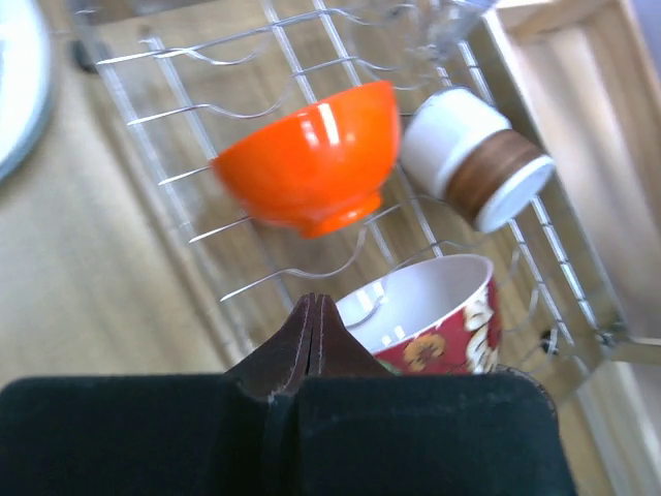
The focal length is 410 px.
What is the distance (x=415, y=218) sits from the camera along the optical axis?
36.3 centimetres

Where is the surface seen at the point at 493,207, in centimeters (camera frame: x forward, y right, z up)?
(25.7, 10.2, 2.7)

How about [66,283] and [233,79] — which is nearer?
[66,283]

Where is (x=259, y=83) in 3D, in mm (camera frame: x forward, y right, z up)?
(321, -59, 133)

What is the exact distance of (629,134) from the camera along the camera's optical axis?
1.583 ft

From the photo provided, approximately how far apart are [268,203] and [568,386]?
0.379 meters

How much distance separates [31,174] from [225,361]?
0.562ft

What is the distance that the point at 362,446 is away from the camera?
0.101ft

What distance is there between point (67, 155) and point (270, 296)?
162 millimetres

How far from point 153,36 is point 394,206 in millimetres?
226

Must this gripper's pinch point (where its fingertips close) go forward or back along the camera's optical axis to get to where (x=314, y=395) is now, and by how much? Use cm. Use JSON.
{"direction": "back", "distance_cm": 11.4}

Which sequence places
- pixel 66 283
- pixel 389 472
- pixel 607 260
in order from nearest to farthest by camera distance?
pixel 389 472
pixel 66 283
pixel 607 260

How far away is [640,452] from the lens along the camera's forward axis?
1.193ft

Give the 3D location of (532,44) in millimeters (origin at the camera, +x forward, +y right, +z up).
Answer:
(439, 218, 224)

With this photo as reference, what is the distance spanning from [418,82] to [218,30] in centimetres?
18.8

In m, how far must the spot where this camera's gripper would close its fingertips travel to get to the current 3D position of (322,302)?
0.016

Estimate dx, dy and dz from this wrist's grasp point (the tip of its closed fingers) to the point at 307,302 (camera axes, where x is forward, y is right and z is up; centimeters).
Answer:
(-1.5, -0.3, 0.3)

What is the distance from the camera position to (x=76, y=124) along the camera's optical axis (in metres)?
0.265

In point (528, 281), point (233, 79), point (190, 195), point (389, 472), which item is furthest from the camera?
point (528, 281)

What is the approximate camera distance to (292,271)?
0.309 meters

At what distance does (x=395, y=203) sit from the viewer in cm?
35.7

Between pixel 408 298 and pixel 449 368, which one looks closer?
pixel 449 368

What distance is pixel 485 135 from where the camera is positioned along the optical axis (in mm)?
263

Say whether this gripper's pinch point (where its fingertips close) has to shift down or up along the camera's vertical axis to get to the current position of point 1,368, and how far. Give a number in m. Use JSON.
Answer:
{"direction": "down", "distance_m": 0.048}

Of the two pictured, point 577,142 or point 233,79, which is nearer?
point 233,79

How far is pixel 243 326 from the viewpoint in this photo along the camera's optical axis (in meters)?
0.289

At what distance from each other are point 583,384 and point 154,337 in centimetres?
39.3
